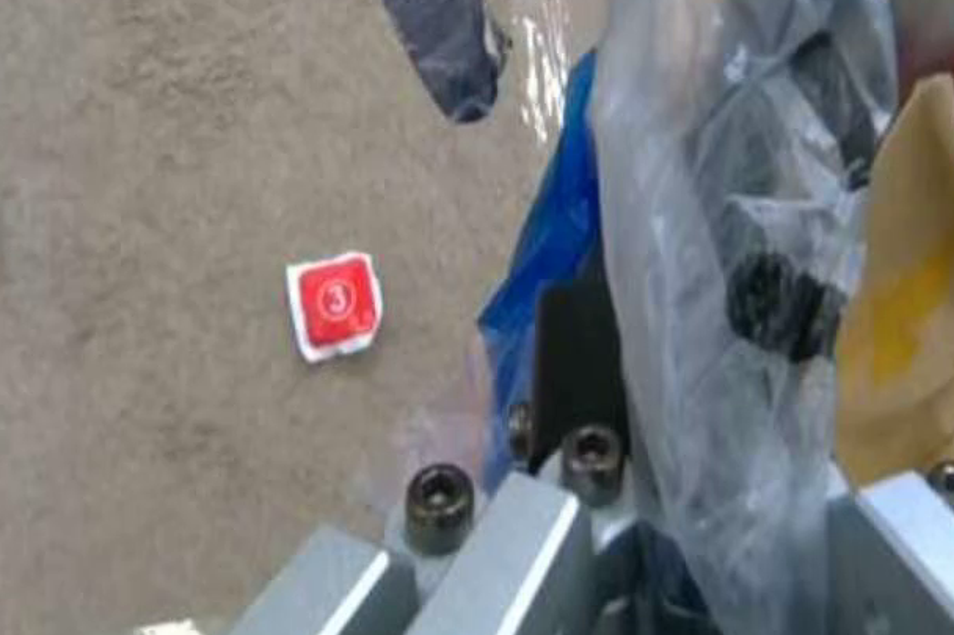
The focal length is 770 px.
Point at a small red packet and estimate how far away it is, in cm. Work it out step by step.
Position in the image: (334, 292)
Edges: (292, 316), (380, 295)
Span in the image = sqrt((380 - 292)**2 + (316 - 295)**2) = 90 px
Real span ~ 4.9 cm
Depth = focal length * real span / span in the image = 770 * 4.9 / 90 = 41.9 cm
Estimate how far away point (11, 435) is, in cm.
37.2
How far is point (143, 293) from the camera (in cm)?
40.8
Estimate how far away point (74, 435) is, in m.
0.379
